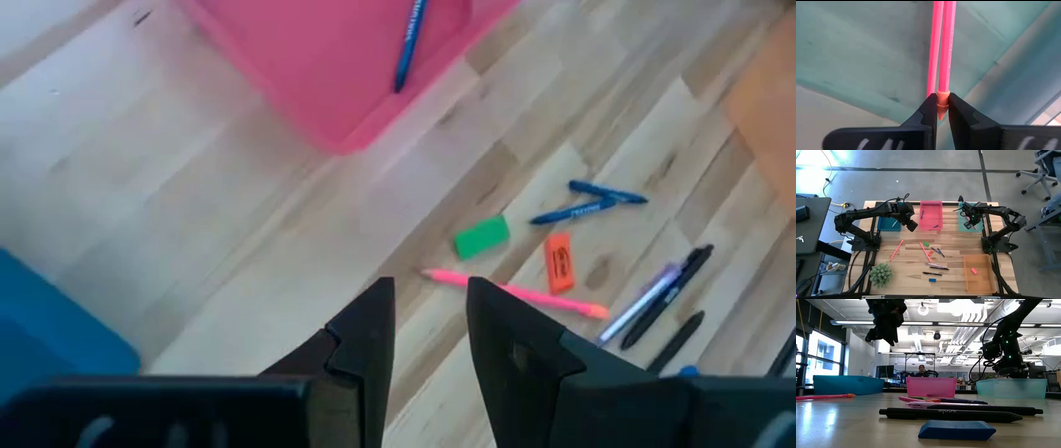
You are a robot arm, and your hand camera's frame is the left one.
Q: How far left/right must the TCP travel to sit in line with the pink pencil at [557, 301], in inches?
A: 4.7 in right
Q: am I lined up on the green eraser at [480, 236] to within 1.7 in
(Y/N)
A: N
Q: I want to point straight at the pink pencil at [557, 301]. In my camera view, up or down?
A: down
Q: What advance is still needed to bring the fingertips level with the pink pencil at [557, 301], in inches?
A: 7.7 in
Q: whats the distance to the orange crayon at [559, 262] from the gripper fingers
Give it in inches.
A: 9.9 in
